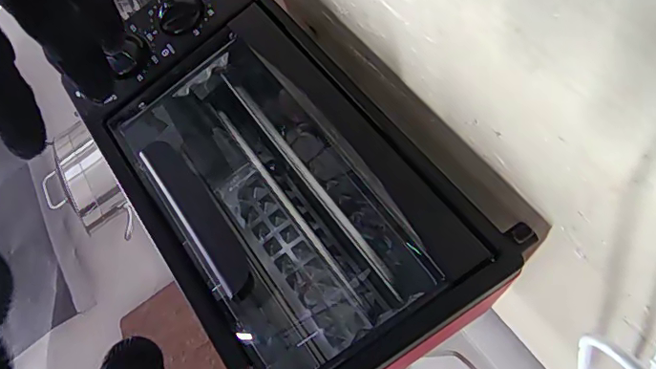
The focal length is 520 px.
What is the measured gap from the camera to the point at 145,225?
1.081ft

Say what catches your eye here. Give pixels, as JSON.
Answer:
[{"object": "glass", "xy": [278, 227]}]

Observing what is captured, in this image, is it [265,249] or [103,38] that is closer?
[103,38]

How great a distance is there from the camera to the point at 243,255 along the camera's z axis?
1.041 feet

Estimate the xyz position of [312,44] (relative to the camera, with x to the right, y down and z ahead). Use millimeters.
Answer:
(-12, -96, 366)

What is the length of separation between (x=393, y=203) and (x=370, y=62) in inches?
4.95

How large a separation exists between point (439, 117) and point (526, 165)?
70mm

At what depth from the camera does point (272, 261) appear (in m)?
0.319

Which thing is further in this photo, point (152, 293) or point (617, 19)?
point (152, 293)

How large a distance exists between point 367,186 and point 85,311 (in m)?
0.522

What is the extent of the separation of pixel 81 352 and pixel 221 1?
0.516 metres

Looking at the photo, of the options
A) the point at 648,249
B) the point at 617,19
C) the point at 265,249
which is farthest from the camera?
the point at 265,249

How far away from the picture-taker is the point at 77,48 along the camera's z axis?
202 millimetres

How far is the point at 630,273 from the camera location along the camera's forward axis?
0.293 metres

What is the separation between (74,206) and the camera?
72.0 centimetres

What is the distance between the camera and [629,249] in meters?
0.276

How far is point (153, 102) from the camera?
37.3 centimetres

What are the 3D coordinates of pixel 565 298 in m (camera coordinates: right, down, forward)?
(0.167, 0.082, 0.396)
